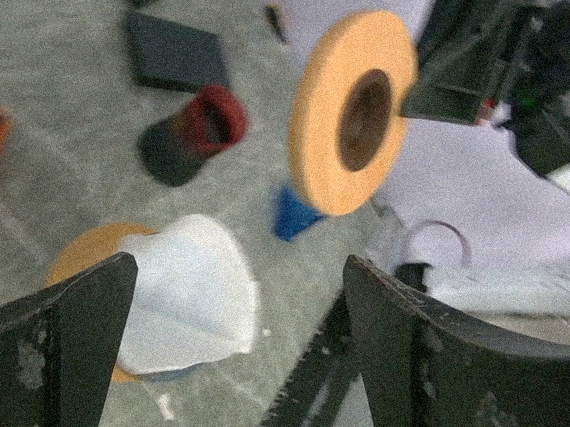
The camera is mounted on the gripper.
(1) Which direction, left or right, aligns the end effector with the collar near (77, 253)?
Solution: Left
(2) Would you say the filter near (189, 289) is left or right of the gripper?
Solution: Left
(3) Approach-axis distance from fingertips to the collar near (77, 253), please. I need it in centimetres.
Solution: About 7.2 cm
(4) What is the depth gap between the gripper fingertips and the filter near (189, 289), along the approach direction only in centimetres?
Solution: About 3.0 cm
